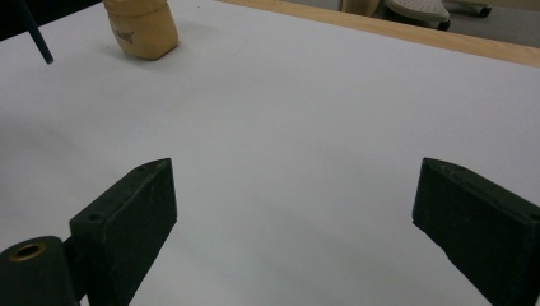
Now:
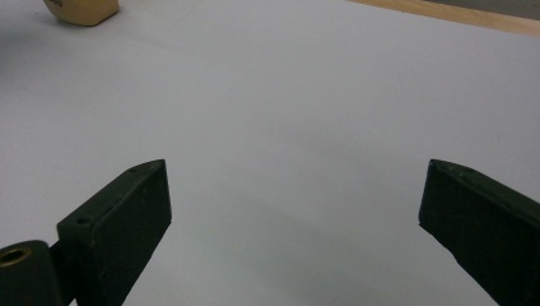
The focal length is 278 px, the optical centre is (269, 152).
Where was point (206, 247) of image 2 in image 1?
[268, 286]
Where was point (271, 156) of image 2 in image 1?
[326, 196]
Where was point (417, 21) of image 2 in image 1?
[466, 59]
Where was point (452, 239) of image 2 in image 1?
on the gripper
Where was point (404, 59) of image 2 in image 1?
[455, 100]
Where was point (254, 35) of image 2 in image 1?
[303, 71]
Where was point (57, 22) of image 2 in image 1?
[124, 55]
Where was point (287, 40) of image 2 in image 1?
[335, 77]
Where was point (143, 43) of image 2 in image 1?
[200, 77]
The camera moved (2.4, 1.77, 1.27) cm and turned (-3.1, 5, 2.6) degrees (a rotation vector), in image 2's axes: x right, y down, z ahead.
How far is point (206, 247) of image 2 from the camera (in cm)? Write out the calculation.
Match in image 1: (268, 286)
Lens distortion: small
Corrected for the turn = (268, 286) rotated by (3.1, -5, -2.6) degrees = (250, 269)
Disparity in x = 250 − 206 = 44 px
Pixels from centre = 250 − 269 = -19 px
Depth = (focal length × move right − pixels from centre × move ahead) ÷ disparity = (278 × 2.4 − (-19) × 1.27) ÷ 44 = (667.2 − (-24.13)) ÷ 44 = 691.33 ÷ 44 = 15.7 cm
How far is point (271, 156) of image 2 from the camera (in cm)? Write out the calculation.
Match in image 1: (326, 196)
Lens distortion: small
Corrected for the turn = (326, 196) rotated by (3.1, -5, -2.6) degrees = (302, 178)
Disparity in x = 302 − 271 = 31 px
Pixels from centre = 302 − 269 = 33 px
Depth = (focal length × move right − pixels from centre × move ahead) ÷ disparity = (278 × 2.4 − 33 × 1.27) ÷ 31 = (667.2 − 41.91) ÷ 31 = 625.29 ÷ 31 = 20.2 cm
